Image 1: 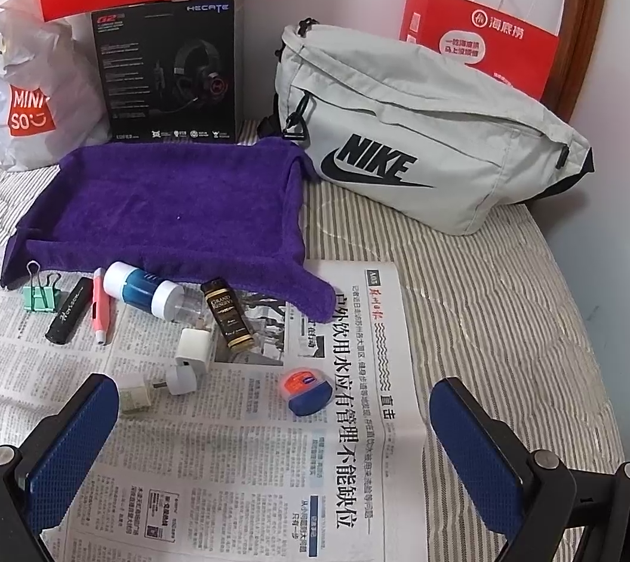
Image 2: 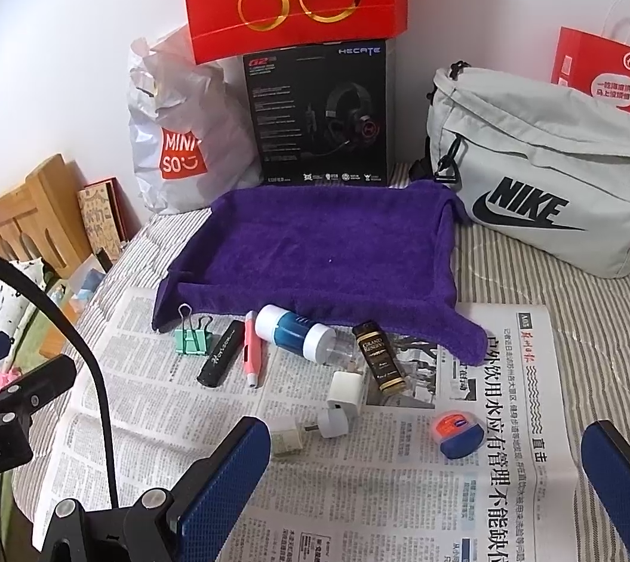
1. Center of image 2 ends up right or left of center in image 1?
left
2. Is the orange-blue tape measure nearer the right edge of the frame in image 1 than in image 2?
no
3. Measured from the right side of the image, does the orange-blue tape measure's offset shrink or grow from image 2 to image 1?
grow
